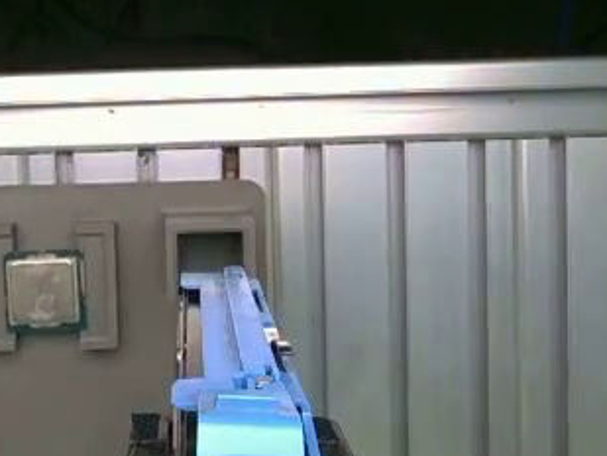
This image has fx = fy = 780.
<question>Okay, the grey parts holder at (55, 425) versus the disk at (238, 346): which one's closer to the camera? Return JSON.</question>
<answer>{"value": "disk"}</answer>
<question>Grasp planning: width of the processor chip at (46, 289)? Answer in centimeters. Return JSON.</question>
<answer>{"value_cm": 4}</answer>
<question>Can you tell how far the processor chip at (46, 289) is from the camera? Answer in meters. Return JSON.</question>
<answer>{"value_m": 0.35}</answer>
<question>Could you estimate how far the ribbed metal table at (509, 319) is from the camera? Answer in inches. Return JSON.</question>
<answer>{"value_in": 15}</answer>
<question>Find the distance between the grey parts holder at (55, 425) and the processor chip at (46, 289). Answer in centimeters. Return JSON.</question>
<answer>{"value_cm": 7}</answer>
